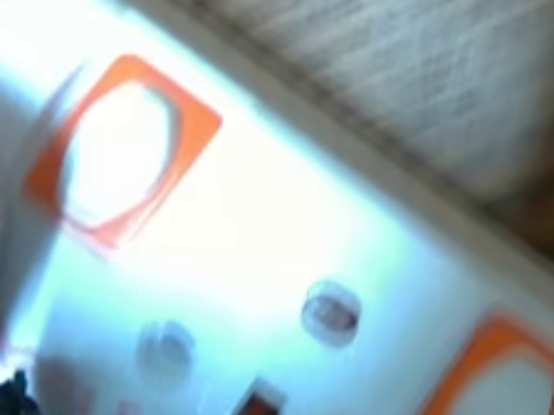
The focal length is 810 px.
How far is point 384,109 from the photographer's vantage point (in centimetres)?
11.1

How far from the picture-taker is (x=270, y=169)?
0.096 metres

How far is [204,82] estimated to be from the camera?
98 mm

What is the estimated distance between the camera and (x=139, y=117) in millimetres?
98

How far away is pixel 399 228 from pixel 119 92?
0.036 metres

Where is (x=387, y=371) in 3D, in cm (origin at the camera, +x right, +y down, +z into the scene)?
(1.3, 1.9, 9.3)

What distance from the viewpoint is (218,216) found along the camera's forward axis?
96 mm

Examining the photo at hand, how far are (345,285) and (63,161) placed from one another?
0.036 metres

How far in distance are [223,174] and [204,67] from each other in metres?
0.013

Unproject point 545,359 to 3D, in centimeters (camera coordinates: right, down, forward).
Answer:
(3.1, 1.8, 9.1)

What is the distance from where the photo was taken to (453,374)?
92mm

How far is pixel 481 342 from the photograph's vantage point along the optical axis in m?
0.092

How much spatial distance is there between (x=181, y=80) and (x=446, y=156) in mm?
37

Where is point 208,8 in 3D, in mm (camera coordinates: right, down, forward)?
(-9, -28, 116)

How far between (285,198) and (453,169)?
0.027 metres

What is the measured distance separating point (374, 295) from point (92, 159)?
0.117ft

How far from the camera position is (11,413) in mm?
97

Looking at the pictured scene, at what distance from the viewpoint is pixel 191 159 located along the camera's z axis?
97 millimetres
